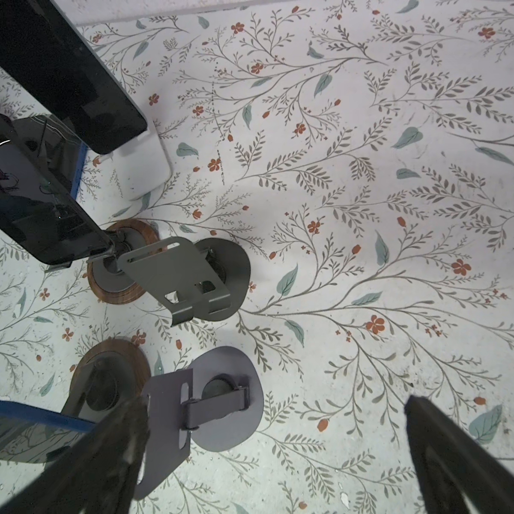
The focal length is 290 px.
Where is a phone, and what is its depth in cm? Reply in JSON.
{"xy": [22, 33], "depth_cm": 23.7}
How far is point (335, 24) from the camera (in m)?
0.359
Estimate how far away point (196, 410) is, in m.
0.212
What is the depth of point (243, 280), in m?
0.299
